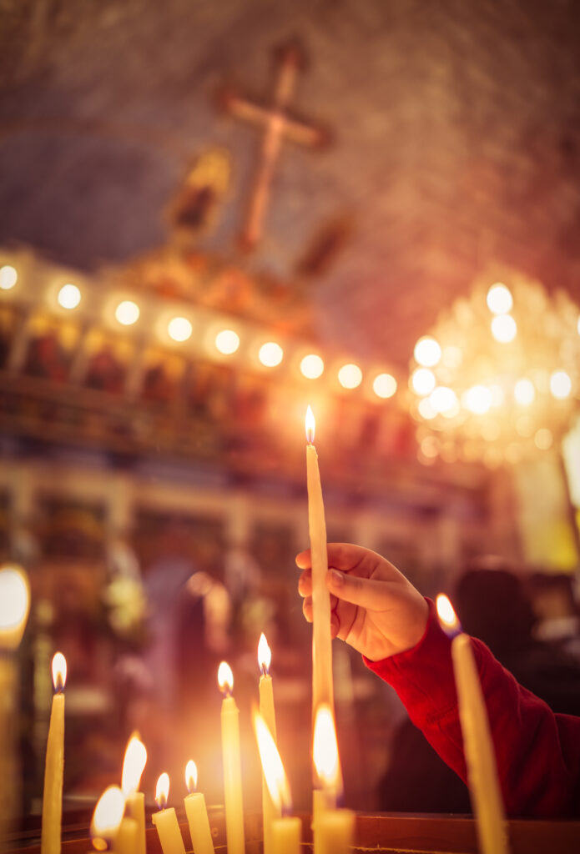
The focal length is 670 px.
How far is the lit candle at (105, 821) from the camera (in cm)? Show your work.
Edges: (117, 786), (96, 850)
True size ≈ 6.3 cm
Size in pixels = √((117 − 96)² + (850 − 786)²) = 67 px
Depth = focal length × true size ÷ size in pixels = 670 × 6.3 ÷ 67 = 63.0 cm
